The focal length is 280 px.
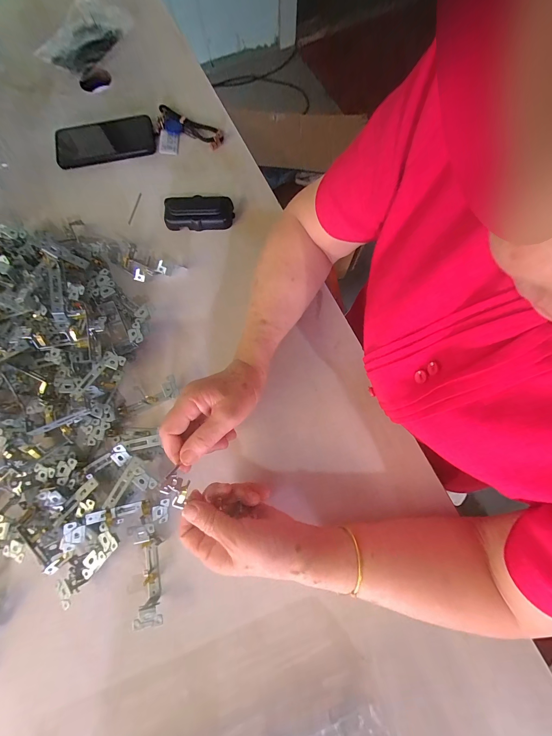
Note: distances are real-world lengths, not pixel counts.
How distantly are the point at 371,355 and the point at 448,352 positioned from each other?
7.6cm

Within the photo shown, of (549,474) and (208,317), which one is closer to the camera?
(549,474)

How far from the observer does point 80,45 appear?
53.3cm

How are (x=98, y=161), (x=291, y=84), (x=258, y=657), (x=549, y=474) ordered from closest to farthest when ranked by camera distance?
(x=549, y=474), (x=258, y=657), (x=98, y=161), (x=291, y=84)

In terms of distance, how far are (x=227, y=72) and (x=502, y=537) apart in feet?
8.628

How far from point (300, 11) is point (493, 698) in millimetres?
2967

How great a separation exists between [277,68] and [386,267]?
2356 mm

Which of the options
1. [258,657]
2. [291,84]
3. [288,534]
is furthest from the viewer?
[291,84]

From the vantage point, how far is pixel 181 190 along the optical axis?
464 mm

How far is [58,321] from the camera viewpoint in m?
0.381

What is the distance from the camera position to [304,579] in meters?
0.281

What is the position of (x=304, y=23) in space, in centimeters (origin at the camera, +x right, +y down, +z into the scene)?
(18.4, -222.2, 181.7)

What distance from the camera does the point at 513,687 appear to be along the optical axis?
1.034 feet

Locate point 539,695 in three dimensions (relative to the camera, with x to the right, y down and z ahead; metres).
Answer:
(0.292, 0.362, 0.311)

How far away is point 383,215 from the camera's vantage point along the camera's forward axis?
0.269m

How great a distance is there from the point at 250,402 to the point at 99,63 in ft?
2.422

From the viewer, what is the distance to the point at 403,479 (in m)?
0.364

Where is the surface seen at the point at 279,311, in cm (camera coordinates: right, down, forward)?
(0.5, -7.1, 35.6)

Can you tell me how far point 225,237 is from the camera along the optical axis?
1.468ft

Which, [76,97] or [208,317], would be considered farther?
[76,97]

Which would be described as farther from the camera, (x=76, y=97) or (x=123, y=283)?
(x=76, y=97)

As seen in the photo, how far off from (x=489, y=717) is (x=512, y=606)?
0.170m

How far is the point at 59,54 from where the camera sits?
0.519 meters
